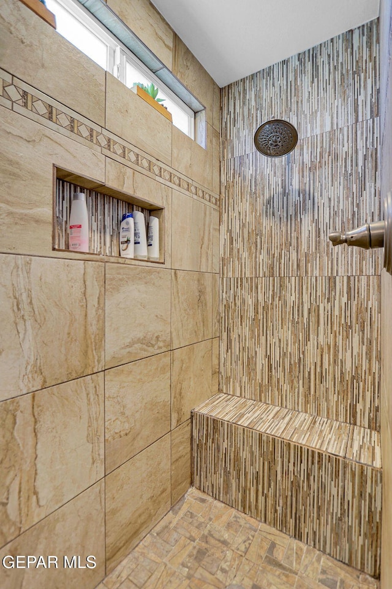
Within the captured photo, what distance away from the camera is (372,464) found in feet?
3.66

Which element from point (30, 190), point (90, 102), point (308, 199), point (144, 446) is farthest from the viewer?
point (308, 199)

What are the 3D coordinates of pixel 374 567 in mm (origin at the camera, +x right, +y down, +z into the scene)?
(673, 1029, 1095)

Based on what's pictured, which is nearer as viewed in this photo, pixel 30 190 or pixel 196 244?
pixel 30 190

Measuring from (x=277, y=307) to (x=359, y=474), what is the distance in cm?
80

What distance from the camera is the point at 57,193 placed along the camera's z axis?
39.6 inches

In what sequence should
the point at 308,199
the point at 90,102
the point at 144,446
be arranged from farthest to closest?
1. the point at 308,199
2. the point at 144,446
3. the point at 90,102

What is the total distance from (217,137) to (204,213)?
0.52m

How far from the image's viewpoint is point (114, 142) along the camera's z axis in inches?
43.6

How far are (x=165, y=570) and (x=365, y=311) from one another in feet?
4.44

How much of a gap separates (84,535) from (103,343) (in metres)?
0.66

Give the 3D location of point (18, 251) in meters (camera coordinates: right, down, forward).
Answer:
(-0.50, -0.12, 0.82)

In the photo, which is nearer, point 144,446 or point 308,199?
point 144,446

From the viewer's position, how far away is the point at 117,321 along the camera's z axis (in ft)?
3.70

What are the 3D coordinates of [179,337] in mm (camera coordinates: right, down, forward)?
(-85, 217, 1460)

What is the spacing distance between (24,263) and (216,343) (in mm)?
1179

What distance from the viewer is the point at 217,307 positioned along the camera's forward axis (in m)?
1.77

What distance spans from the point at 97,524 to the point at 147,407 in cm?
43

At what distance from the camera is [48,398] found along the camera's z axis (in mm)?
905

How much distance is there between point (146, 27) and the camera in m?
1.27

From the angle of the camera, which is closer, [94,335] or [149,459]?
[94,335]

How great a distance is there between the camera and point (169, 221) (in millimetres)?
1388

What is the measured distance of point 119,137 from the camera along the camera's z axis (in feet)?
3.71
